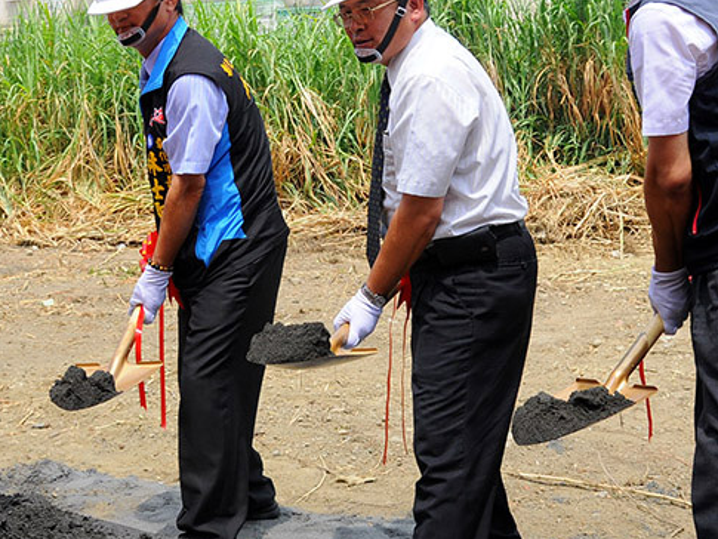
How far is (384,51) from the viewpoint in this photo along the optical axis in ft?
10.8

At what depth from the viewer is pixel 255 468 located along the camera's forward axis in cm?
427

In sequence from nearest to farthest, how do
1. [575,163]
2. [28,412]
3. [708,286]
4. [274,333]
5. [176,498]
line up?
[708,286] < [274,333] < [176,498] < [28,412] < [575,163]

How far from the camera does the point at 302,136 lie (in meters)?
10.4

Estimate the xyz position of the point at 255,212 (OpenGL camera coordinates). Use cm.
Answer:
(-39, 22, -392)

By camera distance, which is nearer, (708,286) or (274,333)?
(708,286)

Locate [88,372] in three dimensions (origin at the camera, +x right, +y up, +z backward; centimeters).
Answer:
(-109, -41, -420)

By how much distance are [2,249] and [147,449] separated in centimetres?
567

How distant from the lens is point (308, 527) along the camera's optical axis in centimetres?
413

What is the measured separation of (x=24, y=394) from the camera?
6.26 m

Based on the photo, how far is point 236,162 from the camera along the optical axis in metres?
3.90

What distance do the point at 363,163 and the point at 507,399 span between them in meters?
7.21

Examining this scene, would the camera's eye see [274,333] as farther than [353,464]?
No

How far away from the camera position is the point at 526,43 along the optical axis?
33.7 ft

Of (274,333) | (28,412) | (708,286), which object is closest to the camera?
(708,286)

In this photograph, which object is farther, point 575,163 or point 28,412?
point 575,163

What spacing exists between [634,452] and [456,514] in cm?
207

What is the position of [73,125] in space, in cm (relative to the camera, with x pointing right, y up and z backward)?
(-317, 161, -1149)

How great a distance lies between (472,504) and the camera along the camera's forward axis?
321cm

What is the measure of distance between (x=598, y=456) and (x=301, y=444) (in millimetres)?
1512

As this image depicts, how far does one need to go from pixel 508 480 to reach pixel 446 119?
231cm

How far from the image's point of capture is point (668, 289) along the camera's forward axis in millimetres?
2831

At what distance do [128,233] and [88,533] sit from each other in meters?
7.95
